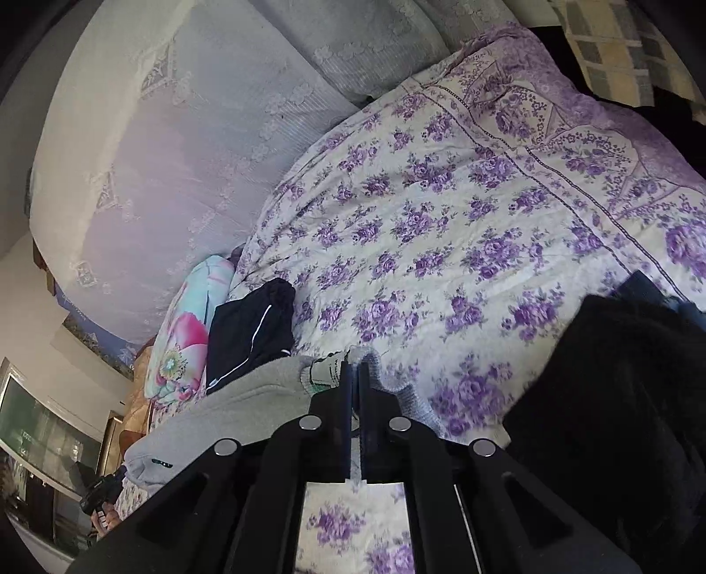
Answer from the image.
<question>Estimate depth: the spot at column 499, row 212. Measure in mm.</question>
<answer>303 mm</answer>
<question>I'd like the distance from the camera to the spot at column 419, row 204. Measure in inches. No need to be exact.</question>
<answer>16 in</answer>
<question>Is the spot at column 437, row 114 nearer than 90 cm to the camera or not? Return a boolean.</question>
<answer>True</answer>
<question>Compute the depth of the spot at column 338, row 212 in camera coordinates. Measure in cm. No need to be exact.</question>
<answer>52 cm</answer>
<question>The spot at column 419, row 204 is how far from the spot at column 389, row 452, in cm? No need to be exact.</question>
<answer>40 cm</answer>
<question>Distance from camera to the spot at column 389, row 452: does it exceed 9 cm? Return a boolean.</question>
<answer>False</answer>
